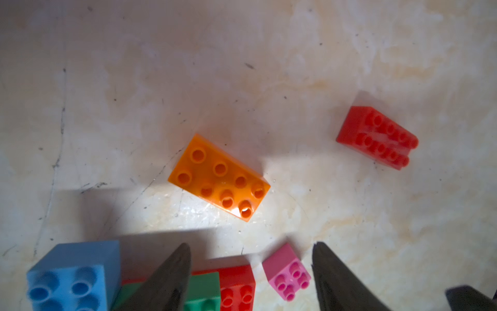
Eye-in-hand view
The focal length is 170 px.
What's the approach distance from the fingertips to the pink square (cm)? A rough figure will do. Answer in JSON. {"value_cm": 3}
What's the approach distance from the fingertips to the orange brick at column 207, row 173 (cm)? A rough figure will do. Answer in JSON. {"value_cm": 3}
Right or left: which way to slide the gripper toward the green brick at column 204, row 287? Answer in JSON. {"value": "left"}
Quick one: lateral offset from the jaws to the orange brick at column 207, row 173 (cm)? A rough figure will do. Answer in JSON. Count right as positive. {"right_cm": -3}
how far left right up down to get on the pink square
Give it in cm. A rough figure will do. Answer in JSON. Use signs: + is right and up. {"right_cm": 3, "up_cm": -7}
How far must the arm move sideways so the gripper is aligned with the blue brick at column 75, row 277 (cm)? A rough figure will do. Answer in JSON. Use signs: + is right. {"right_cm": -9}
